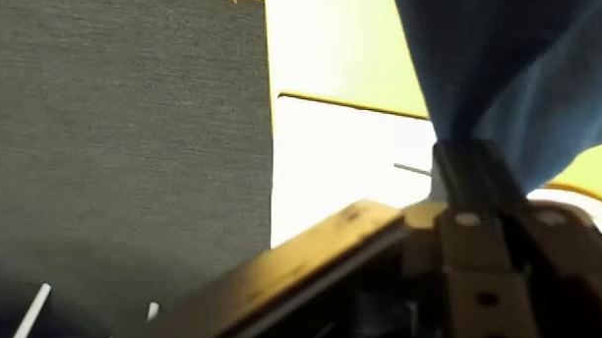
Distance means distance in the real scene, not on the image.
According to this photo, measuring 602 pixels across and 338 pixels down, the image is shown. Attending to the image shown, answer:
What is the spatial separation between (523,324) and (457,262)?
0.060ft

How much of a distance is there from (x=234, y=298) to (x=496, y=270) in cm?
3.8

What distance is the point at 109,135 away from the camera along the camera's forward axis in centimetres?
211.3

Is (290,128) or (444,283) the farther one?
(290,128)

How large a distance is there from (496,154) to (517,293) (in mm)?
66

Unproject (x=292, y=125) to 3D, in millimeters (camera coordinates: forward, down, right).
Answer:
(785, -48, -9)

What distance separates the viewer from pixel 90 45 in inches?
73.61

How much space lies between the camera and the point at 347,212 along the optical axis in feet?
0.415

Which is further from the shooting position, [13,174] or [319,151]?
[13,174]

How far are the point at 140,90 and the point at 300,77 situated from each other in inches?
50.97

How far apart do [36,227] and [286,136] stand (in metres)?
1.987

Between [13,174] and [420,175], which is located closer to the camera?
[420,175]

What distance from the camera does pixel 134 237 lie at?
97.45 inches

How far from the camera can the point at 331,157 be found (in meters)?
0.811

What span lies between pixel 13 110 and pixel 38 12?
0.413m

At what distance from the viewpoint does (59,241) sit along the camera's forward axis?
2597 mm

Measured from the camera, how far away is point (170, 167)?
7.081ft

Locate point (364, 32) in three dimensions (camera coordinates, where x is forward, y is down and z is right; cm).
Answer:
(67.4, -12.9, 6.0)

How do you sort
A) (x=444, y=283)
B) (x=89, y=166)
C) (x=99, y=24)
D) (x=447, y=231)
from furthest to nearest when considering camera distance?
1. (x=89, y=166)
2. (x=99, y=24)
3. (x=447, y=231)
4. (x=444, y=283)

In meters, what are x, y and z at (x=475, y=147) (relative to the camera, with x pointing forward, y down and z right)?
(0.162, -0.005, 0.040)

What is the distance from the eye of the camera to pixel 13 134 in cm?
220.5

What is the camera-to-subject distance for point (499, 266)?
106mm

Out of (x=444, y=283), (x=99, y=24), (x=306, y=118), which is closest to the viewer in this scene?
(x=444, y=283)
